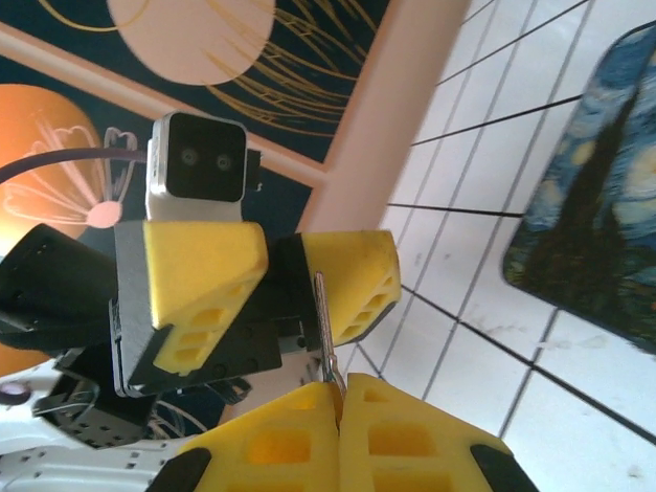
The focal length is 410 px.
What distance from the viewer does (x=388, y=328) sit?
1.614 feet

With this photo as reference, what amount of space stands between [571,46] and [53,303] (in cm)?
43.2

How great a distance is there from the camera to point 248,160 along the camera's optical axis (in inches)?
8.76

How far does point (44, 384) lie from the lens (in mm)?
305

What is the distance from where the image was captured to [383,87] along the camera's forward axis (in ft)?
2.287

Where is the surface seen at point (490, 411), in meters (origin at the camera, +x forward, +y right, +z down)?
(0.287, 0.114, 0.116)

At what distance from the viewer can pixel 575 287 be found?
6.28 inches

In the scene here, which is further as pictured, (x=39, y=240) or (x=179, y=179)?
(x=39, y=240)

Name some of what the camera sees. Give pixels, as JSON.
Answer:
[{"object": "key", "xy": [324, 318]}]

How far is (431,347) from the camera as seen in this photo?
0.389m

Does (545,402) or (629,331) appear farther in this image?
(545,402)

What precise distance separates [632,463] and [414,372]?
218 mm

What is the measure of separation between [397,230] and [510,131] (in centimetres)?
22.1

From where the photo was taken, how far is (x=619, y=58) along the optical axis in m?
0.186

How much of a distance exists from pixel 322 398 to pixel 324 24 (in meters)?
0.719

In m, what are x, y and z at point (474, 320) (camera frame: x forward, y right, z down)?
(0.341, 0.121, 0.062)

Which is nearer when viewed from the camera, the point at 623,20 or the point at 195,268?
the point at 195,268

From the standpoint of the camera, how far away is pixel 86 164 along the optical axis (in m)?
0.644
